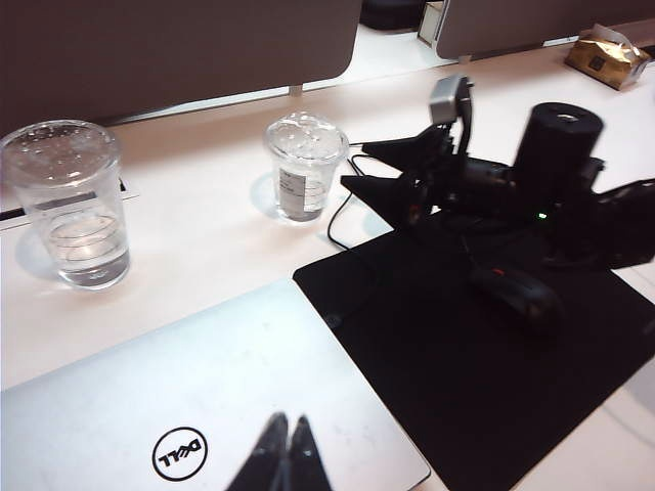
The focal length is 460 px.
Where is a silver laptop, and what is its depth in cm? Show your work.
Position in the image: (122, 410)
Opposite edges: (16, 386), (368, 386)
Apparent size = 368 - 16 = 352 px
Physical size ~ 29.0 cm
Depth = focal length * physical size / apparent size = 460 * 29.0 / 352 = 37.9 cm
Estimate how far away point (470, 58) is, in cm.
99.0
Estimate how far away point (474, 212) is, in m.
0.47
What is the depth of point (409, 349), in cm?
46.9
